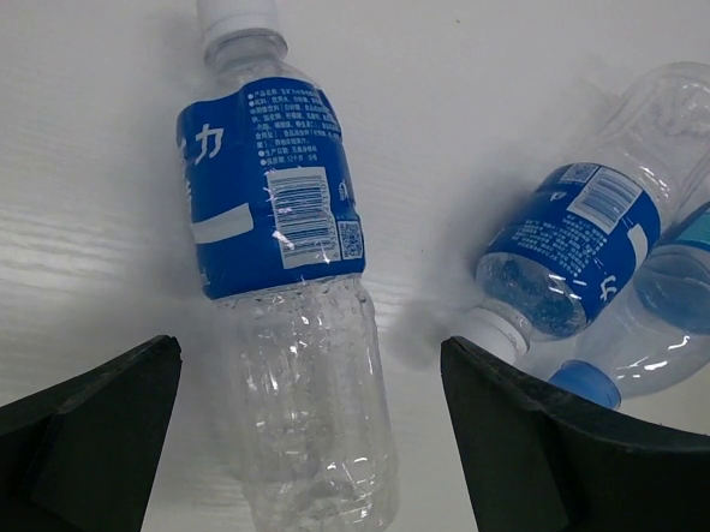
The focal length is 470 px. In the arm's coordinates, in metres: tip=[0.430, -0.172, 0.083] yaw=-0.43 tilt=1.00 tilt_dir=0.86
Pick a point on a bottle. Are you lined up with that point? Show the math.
Bottle: at (275, 221)
Where the gripper would land if lowered straight down: (260, 339)
Offset right in the image ≈ -0.011 m, ignoring height (the point only appears right of the landing spot because of the viewpoint)
Offset up in the image ≈ 0.040 m
Image right, in the arm's axes = (cos(yaw), sin(yaw)) = (cos(-0.43), sin(-0.43)) = (0.909, -0.417)
Image up, in the arm's axes = (-sin(yaw), cos(yaw)) = (0.417, 0.909)
Move = offset right × image right + offset up × image up = -0.011 × (0.909, -0.417) + 0.040 × (0.417, 0.909) = (0.007, 0.041) m
Target = tip + move = (0.430, -0.172) + (0.007, 0.041) = (0.437, -0.131) m
Length of the move = √(0.007² + 0.041²) = 0.042 m
Lined up (within 0.02 m)? 0.042 ≥ 0.02, so no
